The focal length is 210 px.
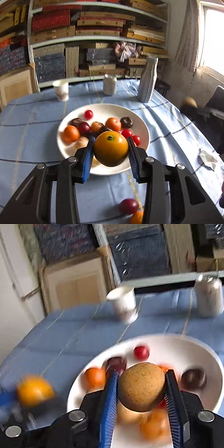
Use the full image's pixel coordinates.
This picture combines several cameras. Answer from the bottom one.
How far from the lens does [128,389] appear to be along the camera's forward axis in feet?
0.345

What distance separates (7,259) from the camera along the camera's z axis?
1.422 m

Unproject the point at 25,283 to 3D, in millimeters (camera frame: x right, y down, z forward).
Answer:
(-711, -411, 1597)

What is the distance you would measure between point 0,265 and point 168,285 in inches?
49.56

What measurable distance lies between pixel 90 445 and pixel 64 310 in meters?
0.783

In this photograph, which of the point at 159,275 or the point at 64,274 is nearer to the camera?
the point at 159,275

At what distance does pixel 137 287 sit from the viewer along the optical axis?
1502 mm

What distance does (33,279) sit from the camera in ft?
5.429

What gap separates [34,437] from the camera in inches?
2.80

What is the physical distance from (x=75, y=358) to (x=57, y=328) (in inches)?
8.87

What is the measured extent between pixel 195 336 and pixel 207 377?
146 millimetres

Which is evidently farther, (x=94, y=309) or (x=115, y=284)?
(x=115, y=284)

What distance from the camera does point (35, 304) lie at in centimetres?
169.8

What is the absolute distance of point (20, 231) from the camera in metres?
1.475

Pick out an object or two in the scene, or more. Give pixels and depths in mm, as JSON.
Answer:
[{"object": "plate", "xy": [213, 363], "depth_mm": 306}, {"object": "round tan fruit", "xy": [141, 386], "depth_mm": 103}]

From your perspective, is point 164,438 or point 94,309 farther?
point 94,309

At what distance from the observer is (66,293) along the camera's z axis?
157.0 cm

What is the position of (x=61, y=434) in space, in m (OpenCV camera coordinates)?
(-0.019, 0.034, 0.068)
